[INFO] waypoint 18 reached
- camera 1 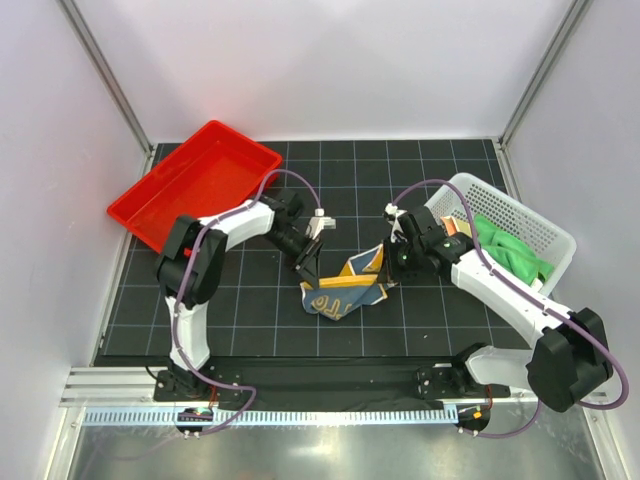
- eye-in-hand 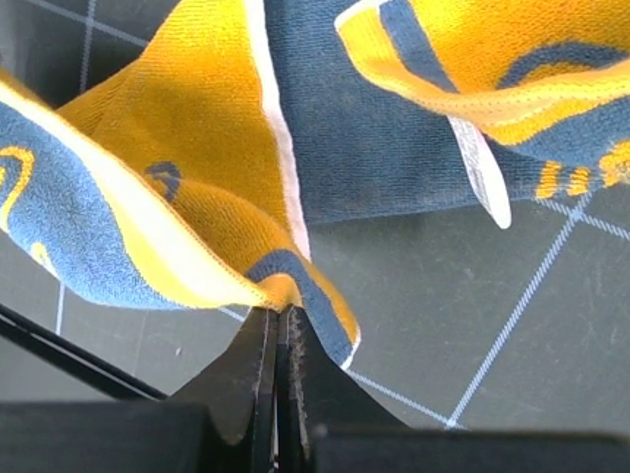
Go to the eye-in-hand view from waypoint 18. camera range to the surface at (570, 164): 16.8 centimetres.
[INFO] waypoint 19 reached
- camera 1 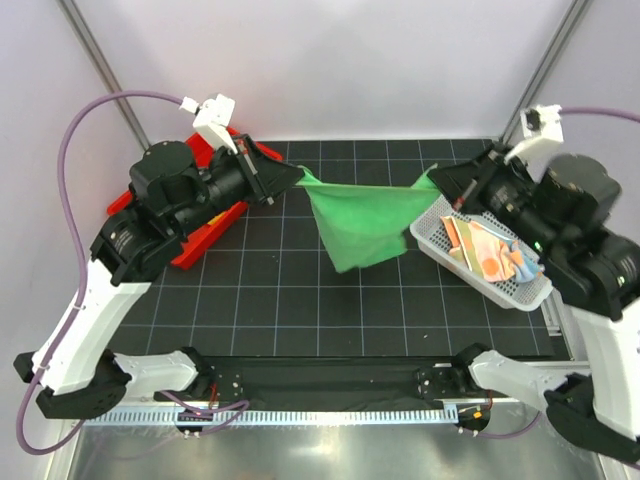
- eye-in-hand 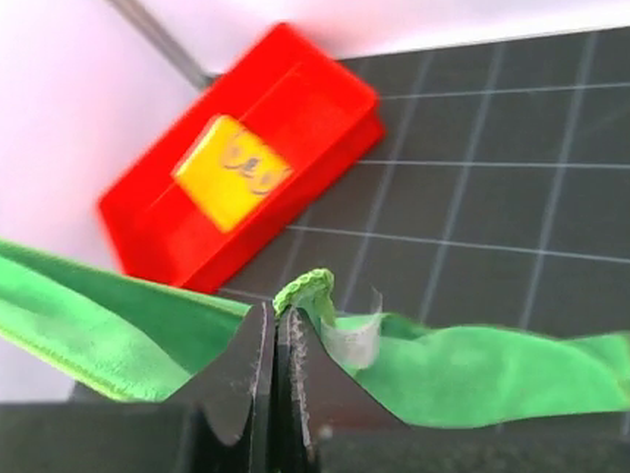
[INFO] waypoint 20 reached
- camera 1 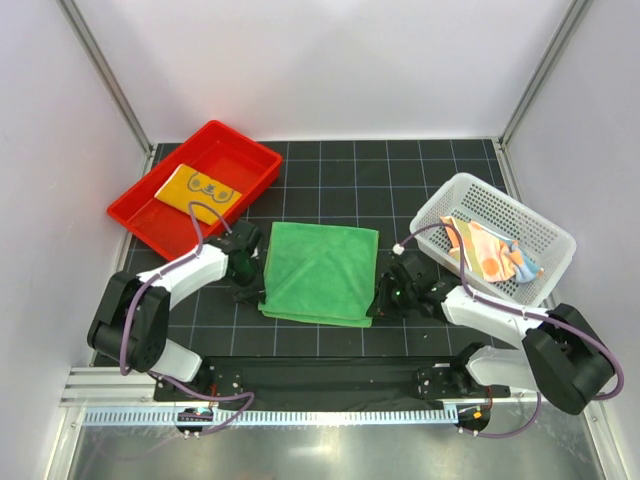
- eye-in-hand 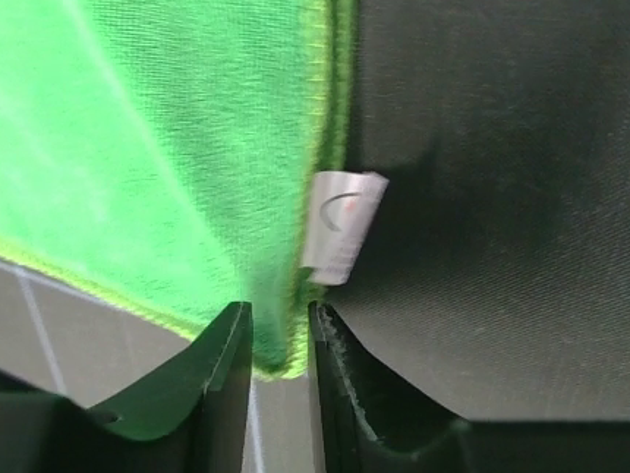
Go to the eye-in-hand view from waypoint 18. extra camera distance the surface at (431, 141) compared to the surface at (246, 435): 14.4 centimetres.
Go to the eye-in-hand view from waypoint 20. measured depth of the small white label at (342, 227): 13.4 centimetres.
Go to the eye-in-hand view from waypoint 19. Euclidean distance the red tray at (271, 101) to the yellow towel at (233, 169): 14.8 centimetres.
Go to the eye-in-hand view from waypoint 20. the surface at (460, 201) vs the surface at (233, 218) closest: The surface at (460, 201).
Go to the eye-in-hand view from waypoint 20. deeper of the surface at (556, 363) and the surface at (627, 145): The surface at (556, 363).
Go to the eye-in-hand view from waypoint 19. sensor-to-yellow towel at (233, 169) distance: 89.9 centimetres.
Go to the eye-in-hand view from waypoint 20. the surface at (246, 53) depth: 12.1 centimetres.
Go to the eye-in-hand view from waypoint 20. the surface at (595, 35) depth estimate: 9.7 centimetres.
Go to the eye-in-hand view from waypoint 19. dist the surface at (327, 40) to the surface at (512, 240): 46.7 centimetres.
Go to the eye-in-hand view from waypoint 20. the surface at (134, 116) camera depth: 14.1 centimetres.
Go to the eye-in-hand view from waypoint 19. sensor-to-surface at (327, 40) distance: 92.2 centimetres.
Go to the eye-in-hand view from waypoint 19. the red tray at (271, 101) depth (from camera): 96.6 centimetres.
